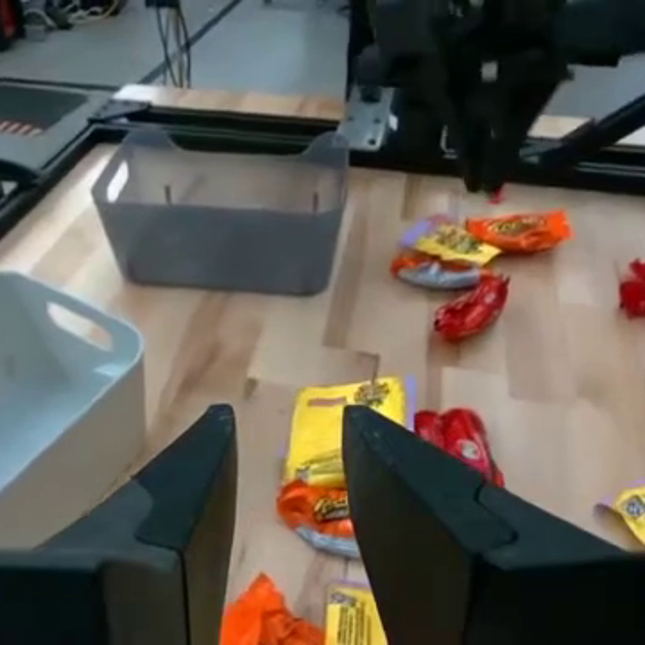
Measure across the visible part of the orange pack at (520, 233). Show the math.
Physical size: about 8.0 cm
Opposite edges: (475, 238), (571, 228)
Size in pixels = sqrt((571 - 475)^2 + (238 - 228)^2) = 97 px
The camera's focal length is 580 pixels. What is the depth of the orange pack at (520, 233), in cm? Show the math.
Distance = focal length * physical size / size in pixels = 580 * 8.0 / 97 = 47.8 cm
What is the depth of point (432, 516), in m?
0.07
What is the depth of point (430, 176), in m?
0.60
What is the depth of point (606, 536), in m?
0.31
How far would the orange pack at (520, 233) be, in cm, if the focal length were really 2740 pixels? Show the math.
Distance = focal length * physical size / size in pixels = 2740 * 8.0 / 97 = 226.0 cm
